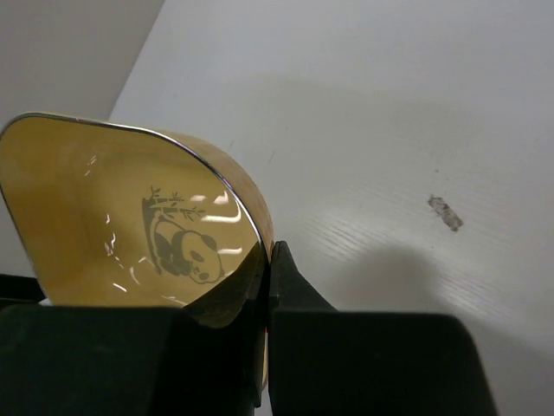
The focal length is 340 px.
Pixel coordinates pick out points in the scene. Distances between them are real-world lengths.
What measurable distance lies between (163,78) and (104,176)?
38.3 cm

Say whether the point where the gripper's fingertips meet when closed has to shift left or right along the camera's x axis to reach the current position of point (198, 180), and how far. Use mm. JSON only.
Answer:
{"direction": "left", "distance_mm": 35}

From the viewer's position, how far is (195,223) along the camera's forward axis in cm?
17.3

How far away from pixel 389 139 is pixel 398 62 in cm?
7.3

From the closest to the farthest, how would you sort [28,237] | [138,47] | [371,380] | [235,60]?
[371,380] → [28,237] → [235,60] → [138,47]

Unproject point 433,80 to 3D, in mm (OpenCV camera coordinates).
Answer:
(121, -102, 276)

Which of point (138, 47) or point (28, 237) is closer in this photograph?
point (28, 237)

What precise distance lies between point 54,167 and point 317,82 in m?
0.251

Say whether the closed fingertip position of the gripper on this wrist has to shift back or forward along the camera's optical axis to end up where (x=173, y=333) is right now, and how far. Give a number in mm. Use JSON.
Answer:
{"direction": "back", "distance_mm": 117}

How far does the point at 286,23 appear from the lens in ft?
1.276

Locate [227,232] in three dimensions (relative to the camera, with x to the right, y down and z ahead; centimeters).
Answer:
(-2.8, 1.3, 16.8)

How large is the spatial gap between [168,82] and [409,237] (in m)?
0.410

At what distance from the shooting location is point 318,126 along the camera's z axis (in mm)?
327

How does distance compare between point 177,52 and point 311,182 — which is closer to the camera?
point 311,182

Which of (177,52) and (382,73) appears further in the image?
(177,52)

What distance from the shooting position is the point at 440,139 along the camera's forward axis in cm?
26.0

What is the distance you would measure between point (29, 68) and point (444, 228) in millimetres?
571

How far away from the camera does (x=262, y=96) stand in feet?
1.243

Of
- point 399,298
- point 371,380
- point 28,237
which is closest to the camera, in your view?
point 371,380

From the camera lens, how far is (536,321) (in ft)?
0.660

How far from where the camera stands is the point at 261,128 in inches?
14.44

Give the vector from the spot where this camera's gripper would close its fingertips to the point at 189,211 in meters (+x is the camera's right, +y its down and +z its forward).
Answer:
(-0.042, -0.016, 0.022)

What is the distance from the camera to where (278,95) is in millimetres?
366

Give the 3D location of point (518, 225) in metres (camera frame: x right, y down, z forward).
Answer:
(0.152, 0.013, 0.219)

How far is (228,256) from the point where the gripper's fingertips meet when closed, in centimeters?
3.4

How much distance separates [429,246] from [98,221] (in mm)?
217

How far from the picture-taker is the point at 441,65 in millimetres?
275
